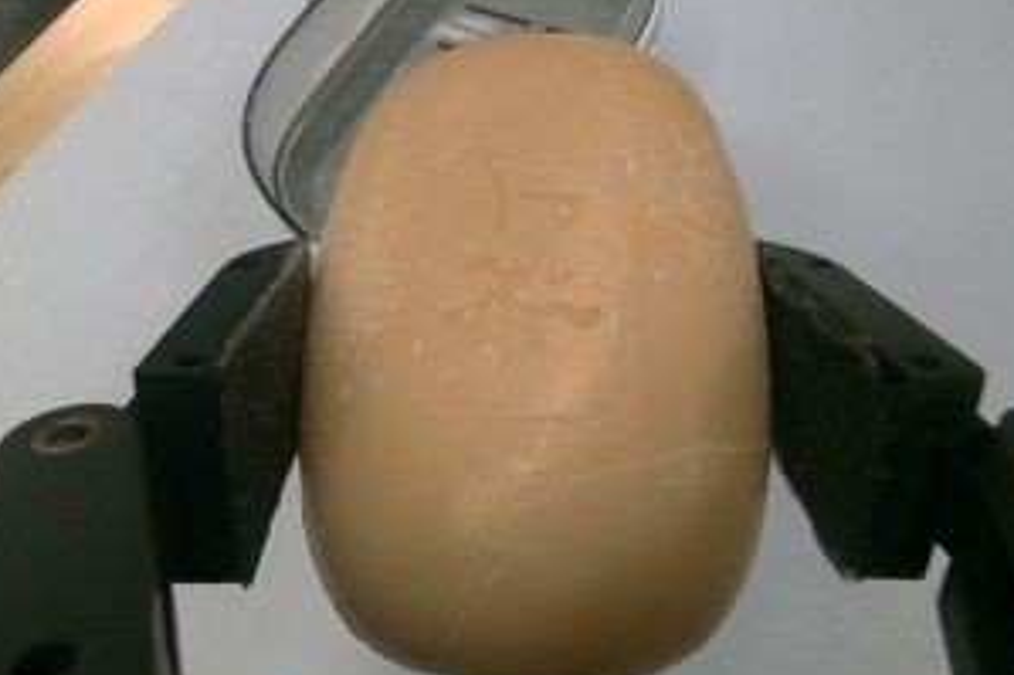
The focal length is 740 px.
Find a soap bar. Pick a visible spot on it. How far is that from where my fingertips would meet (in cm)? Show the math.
Where the fingertips would meet: at (511, 280), depth ≈ 10.8 cm
Soap bar: at (534, 418), depth ≈ 8.0 cm
Forward = object depth - fingertip depth = 8.0 - 10.8 = -2.8 cm
Right of the fingertips ≈ 0.1 cm
Down from the fingertips ≈ 1.6 cm
Total distance = √(forward² + right² + down²) = √((-2.8)² + 0.1² + 1.6²) = 3.2 cm
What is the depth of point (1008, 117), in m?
0.230
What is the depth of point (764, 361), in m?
0.094
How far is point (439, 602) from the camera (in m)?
0.079
